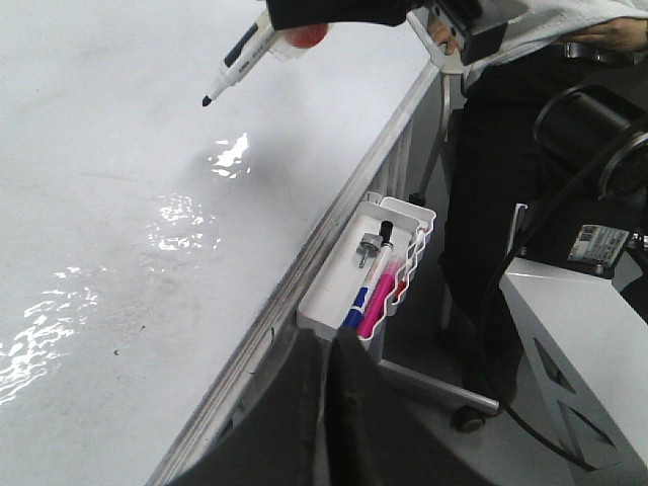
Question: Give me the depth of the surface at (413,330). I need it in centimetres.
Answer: 135.1

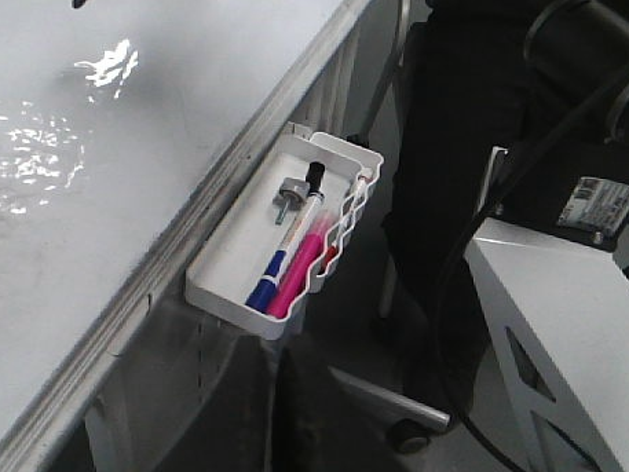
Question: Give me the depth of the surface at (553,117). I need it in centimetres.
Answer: 45.9

